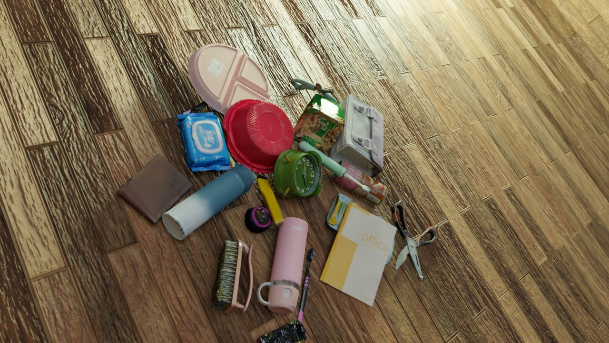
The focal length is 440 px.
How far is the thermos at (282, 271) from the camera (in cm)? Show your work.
Edges: (302, 219), (272, 311)
Physical size across the line of sight ≈ 20.7 cm
Size in pixels = √((302 - 272)² + (311 - 219)²) = 97 px
Distance from the camera = focal length · physical size / size in pixels = 440 · 20.7 / 97 = 93.9 cm
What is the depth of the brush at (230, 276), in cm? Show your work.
Edges: (241, 240), (224, 312)
Physical size across the line of sight ≈ 14.8 cm
Size in pixels = √((241 - 224)² + (312 - 240)²) = 74 px
Distance from the camera = focal length · physical size / size in pixels = 440 · 14.8 / 74 = 88.0 cm
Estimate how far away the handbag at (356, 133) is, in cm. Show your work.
Edges: (357, 97), (357, 168)
Physical size across the line of sight ≈ 19.4 cm
Size in pixels = 168 - 97 = 71 px
Distance from the camera = focal length · physical size / size in pixels = 440 · 19.4 / 71 = 120.2 cm
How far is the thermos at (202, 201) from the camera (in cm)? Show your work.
Edges: (167, 231), (252, 172)
Physical size across the line of sight ≈ 22.0 cm
Size in pixels = √((252 - 167)² + (231 - 172)²) = 103 px
Distance from the camera = focal length · physical size / size in pixels = 440 · 22.0 / 103 = 94.0 cm
